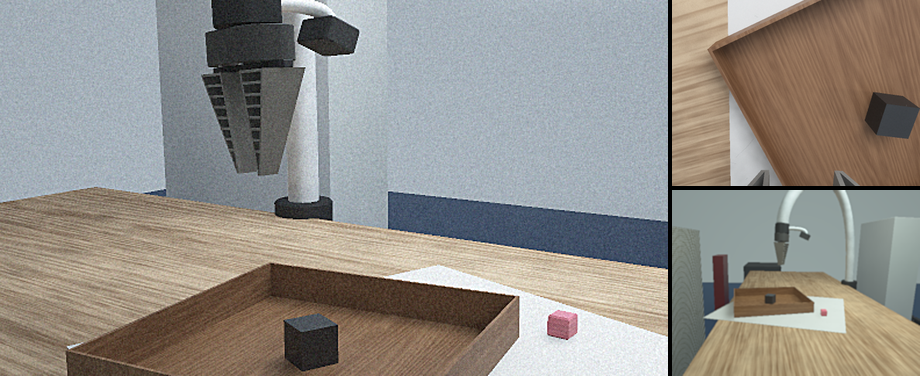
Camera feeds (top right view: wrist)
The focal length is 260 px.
From the viewpoint of this photo, the tray seen at column 833, row 82 is 10.0 inches away.
The tray seen at column 833, row 82 and the spot at pixel column 682, row 84 are 5.6 inches apart.
Between the block seen at column 891, row 115 and the spot at pixel column 882, row 162, the one that comes first in depth is the block seen at column 891, row 115.
The camera is separated from the spot at pixel column 826, row 122 by 10.5 inches.
Comparing the spot at pixel column 689, row 10 and the spot at pixel column 811, row 101, the more distant object is the spot at pixel column 811, row 101.
The spot at pixel column 682, row 84 is at a depth of 9.5 inches.
The block seen at column 891, row 115 lies at a distance from the spot at pixel column 811, row 101 of about 2.9 inches.
